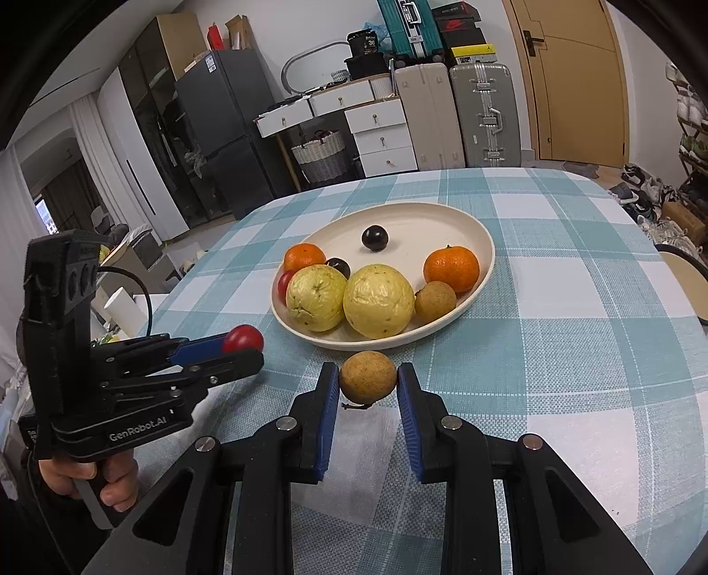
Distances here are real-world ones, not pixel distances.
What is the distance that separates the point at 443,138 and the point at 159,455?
1.808 m

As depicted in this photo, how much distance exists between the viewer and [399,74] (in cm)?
113.9

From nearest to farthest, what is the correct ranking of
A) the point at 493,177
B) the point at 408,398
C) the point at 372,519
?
the point at 408,398, the point at 372,519, the point at 493,177

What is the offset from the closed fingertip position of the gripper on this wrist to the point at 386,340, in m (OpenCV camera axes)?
(0.011, -0.015, 0.034)

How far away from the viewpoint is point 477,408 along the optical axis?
144 millimetres

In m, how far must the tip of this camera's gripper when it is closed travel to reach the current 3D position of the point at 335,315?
0.079

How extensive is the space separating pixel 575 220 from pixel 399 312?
0.859 feet

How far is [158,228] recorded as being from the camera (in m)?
2.605

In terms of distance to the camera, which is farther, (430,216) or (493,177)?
(493,177)

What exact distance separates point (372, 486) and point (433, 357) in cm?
9.4

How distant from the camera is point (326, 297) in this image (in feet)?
0.627

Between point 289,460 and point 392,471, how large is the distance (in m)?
0.090

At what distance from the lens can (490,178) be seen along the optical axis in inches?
14.48

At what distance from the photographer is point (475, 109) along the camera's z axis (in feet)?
3.810

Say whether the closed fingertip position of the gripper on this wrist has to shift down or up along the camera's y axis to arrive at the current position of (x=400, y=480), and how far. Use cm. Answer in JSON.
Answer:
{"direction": "down", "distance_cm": 5.9}

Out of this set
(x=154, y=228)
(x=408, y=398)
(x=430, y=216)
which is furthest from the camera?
(x=154, y=228)

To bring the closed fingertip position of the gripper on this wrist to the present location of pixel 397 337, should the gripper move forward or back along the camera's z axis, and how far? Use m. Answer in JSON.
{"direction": "forward", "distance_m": 0.033}

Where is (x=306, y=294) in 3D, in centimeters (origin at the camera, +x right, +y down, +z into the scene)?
(-4.3, -0.8, 19.0)

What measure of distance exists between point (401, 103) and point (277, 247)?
150.1cm

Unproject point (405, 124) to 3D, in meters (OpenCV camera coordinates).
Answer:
(0.242, -1.128, 1.408)

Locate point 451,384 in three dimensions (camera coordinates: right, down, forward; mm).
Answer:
(54, 50, 162)

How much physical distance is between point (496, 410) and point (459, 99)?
65.26 inches

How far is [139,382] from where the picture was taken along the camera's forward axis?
0.111 m

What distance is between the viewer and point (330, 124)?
5.329 feet

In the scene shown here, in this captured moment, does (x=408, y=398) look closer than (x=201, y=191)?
Yes

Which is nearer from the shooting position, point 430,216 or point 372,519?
point 372,519

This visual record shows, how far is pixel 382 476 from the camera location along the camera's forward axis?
131 mm
